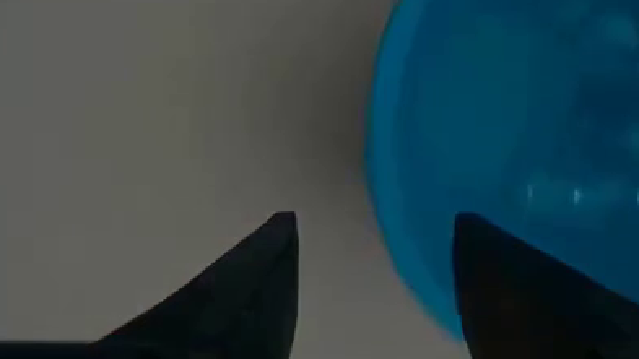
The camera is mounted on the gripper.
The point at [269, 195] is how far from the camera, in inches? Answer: Maybe 7.3 in.
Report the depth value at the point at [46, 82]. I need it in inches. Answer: Depth: 6.2 in.
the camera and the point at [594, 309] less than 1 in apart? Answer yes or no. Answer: No.
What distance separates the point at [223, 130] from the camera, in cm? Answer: Around 17.6 cm.
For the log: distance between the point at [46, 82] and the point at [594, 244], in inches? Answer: The distance is about 7.0 in.
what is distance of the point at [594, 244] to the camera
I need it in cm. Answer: 17.1 cm, roughly.
